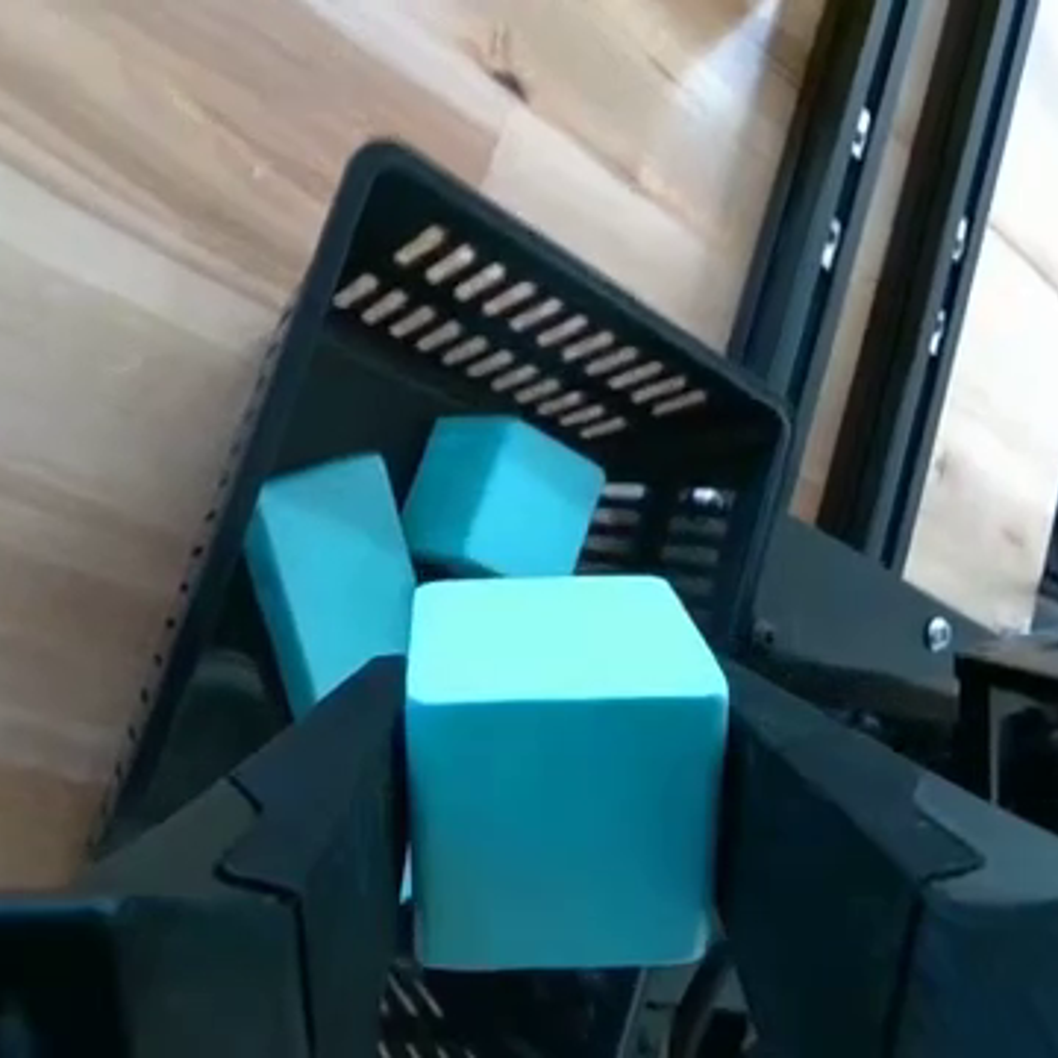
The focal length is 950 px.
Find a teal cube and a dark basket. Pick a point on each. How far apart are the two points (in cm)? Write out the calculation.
Teal cube: pixel (501, 498), depth ~ 20.5 cm
Dark basket: pixel (451, 321), depth ~ 19.7 cm
Offset across the image ~ 3.8 cm
Depth offset = 20.5 - 19.7 = 0.8 cm
Distance = sqrt(offset across the image**2 + depth offset**2) = sqrt(3.8**2 + 0.8**2) = 3.9 cm
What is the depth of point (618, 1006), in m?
0.200
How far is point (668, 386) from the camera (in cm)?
20.4
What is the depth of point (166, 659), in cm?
15.0
